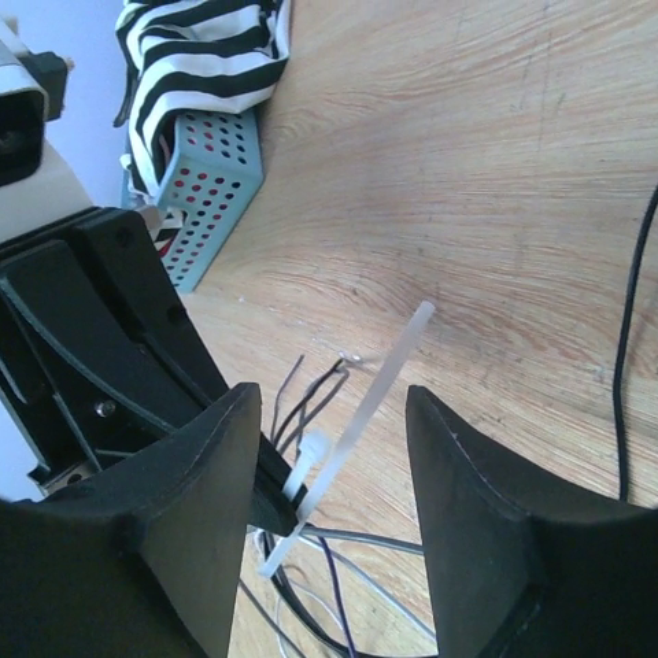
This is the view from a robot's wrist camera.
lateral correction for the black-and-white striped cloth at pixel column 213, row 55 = left
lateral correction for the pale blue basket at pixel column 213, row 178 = left
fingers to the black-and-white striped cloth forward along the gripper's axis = 16.1 inches
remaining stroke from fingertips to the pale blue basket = 12.4 inches
